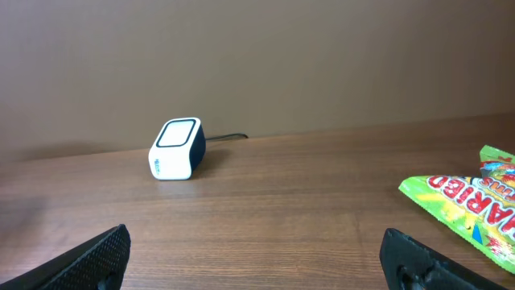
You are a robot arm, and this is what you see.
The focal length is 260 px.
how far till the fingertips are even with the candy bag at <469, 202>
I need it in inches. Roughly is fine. about 7 inches
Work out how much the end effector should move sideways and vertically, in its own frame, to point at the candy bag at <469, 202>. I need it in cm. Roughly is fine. 24 centimetres right; 11 centimetres down
